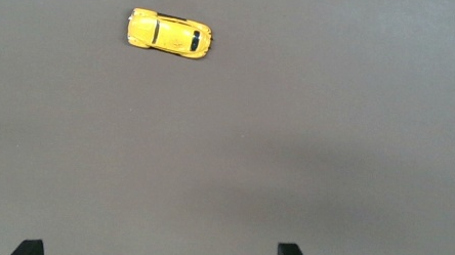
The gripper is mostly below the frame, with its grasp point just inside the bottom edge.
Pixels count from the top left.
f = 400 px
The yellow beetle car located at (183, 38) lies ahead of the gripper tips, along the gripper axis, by 13 in.
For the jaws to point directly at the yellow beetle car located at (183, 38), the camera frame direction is up.
